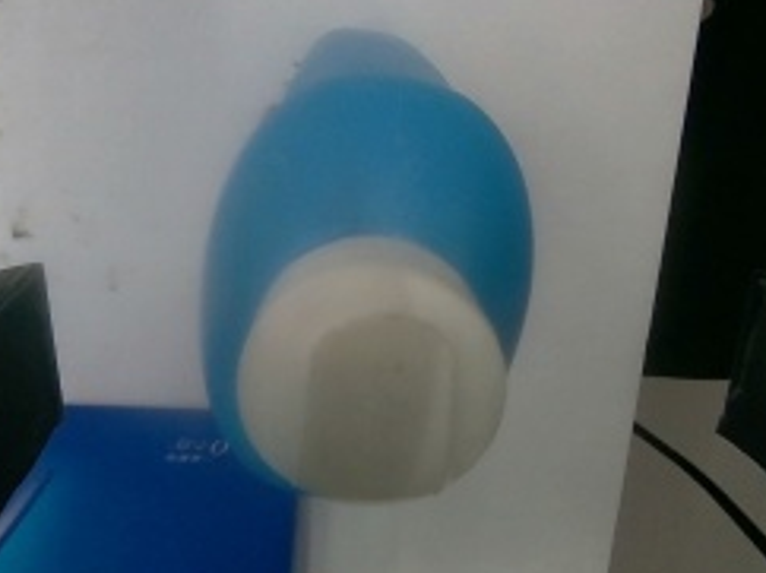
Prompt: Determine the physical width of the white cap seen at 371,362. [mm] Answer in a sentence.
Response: The breadth of the white cap seen at 371,362 is about 31 mm.

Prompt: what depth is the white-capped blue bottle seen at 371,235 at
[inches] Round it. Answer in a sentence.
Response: The white-capped blue bottle seen at 371,235 has a depth from the camera of 4 in.

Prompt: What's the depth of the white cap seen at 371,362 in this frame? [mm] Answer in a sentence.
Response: The white cap seen at 371,362 is at a depth of 77 mm.

